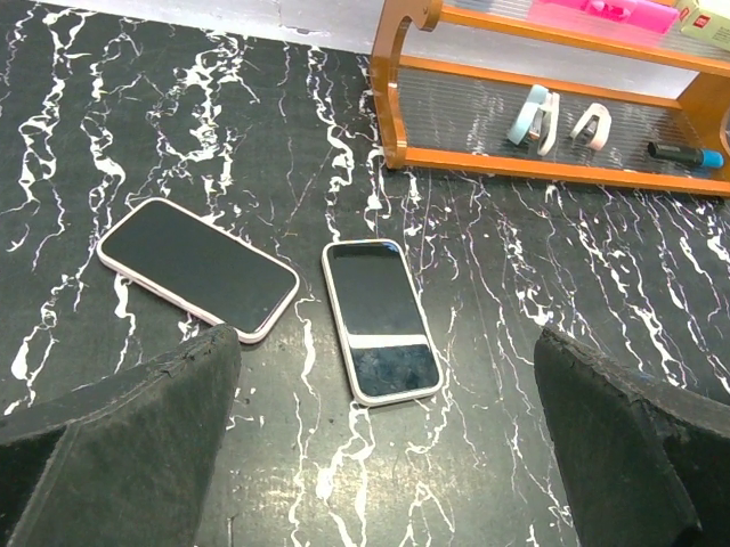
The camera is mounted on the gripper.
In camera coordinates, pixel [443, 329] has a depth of 43.7 cm.
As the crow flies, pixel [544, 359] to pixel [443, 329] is 30.2 cm.
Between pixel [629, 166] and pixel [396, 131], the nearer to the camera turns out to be pixel [396, 131].
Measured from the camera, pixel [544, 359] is 13.7 cm away.
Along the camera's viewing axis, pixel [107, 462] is 8.3 cm out.
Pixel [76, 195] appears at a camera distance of 43.2 cm.
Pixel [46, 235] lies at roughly 40.5 cm from the camera.
